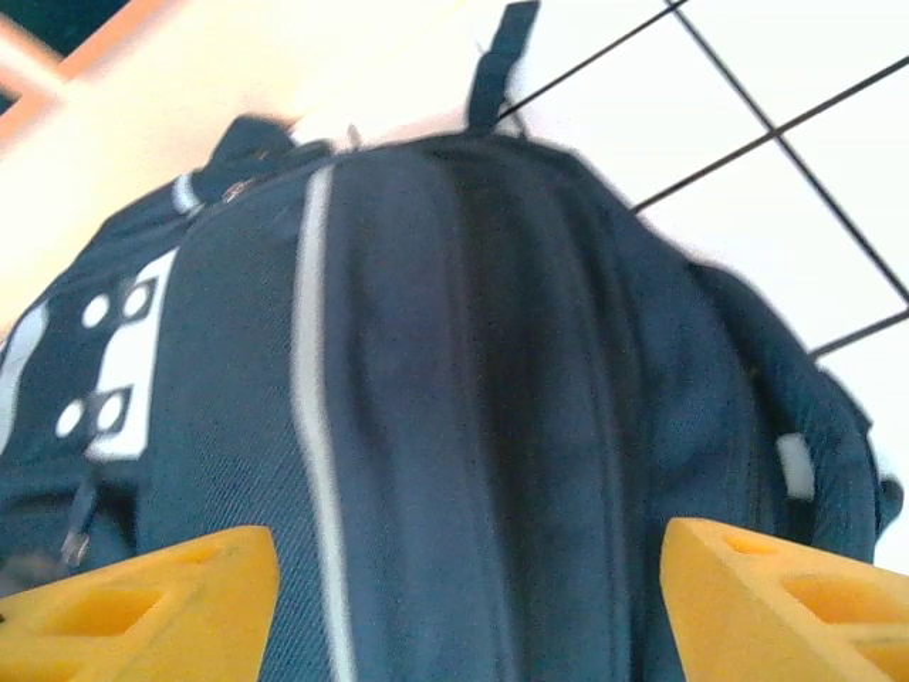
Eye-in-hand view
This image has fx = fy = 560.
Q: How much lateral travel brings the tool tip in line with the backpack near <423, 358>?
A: Left 0.5 in.
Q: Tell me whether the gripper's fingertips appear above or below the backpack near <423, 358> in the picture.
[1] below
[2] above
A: 1
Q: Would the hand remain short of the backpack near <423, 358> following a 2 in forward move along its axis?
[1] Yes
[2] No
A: 1
